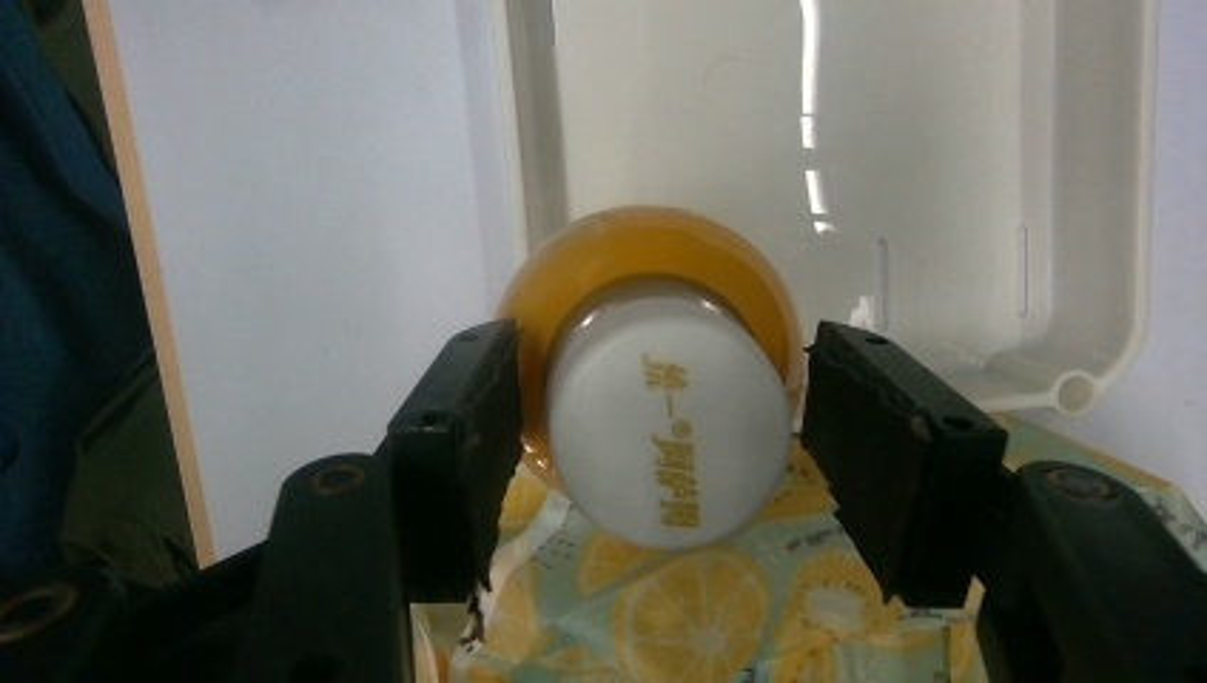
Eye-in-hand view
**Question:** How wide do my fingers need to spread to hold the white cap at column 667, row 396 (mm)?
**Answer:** Probably around 35mm.

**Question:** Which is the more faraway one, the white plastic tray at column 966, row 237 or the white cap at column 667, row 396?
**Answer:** The farther one is the white plastic tray.

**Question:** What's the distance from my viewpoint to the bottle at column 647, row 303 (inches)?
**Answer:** The bottle at column 647, row 303 sits about 3.6in away.

